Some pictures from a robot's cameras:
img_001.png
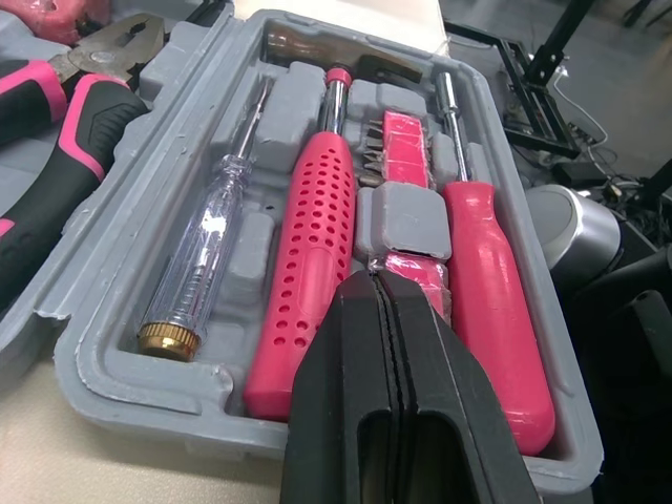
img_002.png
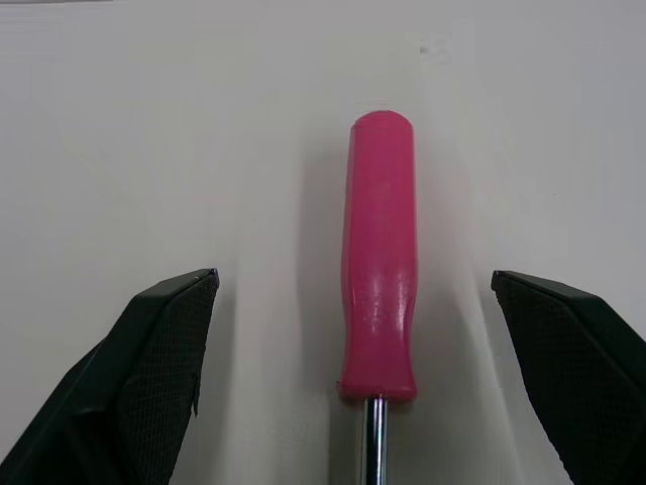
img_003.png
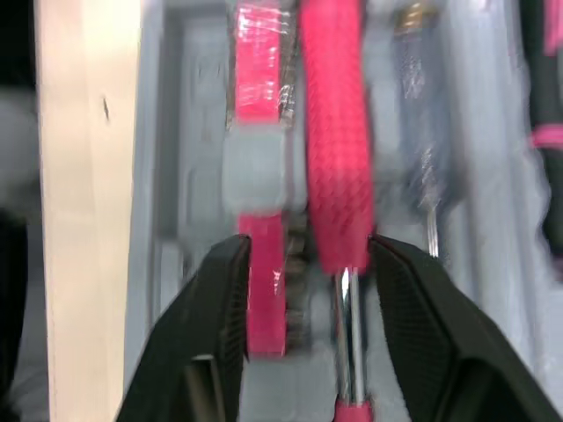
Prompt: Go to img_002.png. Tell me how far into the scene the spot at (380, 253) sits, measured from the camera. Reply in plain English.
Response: The spot at (380, 253) is at a depth of 97 mm.

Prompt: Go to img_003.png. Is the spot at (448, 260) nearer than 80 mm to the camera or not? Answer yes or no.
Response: no

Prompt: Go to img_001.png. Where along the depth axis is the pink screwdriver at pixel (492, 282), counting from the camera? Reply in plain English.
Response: The camera sees the pink screwdriver at pixel (492, 282) at a depth of 116 mm.

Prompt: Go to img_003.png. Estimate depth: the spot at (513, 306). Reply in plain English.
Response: The camera's distance to the spot at (513, 306) comes out to 103 mm.

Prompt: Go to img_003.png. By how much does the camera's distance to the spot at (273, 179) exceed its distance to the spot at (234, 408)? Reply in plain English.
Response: The camera's distance to the spot at (273, 179) is greater than its distance to the spot at (234, 408) by 53 mm.

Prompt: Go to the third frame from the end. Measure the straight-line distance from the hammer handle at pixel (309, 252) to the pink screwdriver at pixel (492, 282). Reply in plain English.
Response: The 3D distance between the hammer handle at pixel (309, 252) and the pink screwdriver at pixel (492, 282) comes to 52 mm.

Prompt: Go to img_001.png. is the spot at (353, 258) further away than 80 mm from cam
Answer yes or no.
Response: yes

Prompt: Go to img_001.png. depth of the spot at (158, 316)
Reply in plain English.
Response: Along the camera's viewing axis, the spot at (158, 316) is 96 mm out.

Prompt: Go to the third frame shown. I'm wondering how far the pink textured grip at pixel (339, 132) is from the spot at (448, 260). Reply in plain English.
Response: The actual distance between the spot at (448, 260) and the pink textured grip at pixel (339, 132) is close to 55 mm.

